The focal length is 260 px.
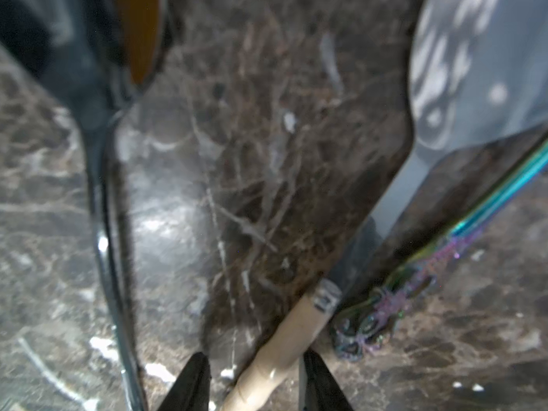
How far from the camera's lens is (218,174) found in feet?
0.213

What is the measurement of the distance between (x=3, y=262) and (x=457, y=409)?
176 millimetres

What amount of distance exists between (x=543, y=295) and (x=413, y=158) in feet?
0.203

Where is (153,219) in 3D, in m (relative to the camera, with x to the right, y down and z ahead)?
(-0.034, 0.004, 0.070)

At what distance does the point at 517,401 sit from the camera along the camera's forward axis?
0.358 ft

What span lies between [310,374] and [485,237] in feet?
0.199

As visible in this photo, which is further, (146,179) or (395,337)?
(395,337)

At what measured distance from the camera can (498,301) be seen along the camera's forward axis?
0.280 feet

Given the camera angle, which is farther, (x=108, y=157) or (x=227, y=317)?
(x=227, y=317)

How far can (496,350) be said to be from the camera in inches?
3.76

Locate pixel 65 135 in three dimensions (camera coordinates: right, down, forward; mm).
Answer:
(-51, -16, 60)

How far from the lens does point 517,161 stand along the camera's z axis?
0.065 meters

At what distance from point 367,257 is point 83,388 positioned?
13.1 centimetres

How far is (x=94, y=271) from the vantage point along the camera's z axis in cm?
7.8

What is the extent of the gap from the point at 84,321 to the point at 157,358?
30 mm

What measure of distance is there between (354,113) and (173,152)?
0.043m

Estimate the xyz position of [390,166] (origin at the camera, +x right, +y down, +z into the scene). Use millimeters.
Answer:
(27, -8, 65)

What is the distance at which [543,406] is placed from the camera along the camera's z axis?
4.34 inches

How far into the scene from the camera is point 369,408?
11.2cm

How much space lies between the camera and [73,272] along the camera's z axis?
7.8cm
